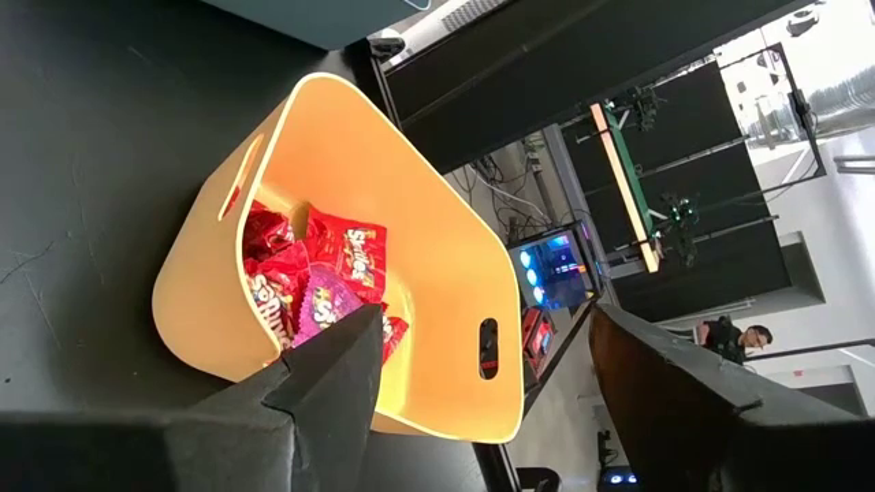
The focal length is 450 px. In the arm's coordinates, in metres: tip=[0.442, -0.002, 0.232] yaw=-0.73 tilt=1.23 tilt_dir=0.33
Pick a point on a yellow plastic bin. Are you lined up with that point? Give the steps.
Yellow plastic bin: at (326, 156)
Spot straight below the gripper: (85, 439)
Error right in the picture ≈ 0.055 m
Error up in the picture ≈ 0.206 m
Picture right, in the arm's axes = (cos(yaw), sin(yaw)) = (cos(-0.73), sin(-0.73)) = (0.745, -0.667)
Picture up, in the arm's axes = (-sin(yaw), cos(yaw)) = (0.667, 0.745)
Move = error right * picture right + error up * picture up = 0.055 * (0.745, -0.667) + 0.206 * (0.667, 0.745) = (0.178, 0.117) m
Goal = tip + move = (0.442, -0.002) + (0.178, 0.117) = (0.620, 0.115) m
Length of the move = sqrt(0.178^2 + 0.117^2) = 0.213 m
Lined up (within 0.02 m)? 0.213 >= 0.02, so no
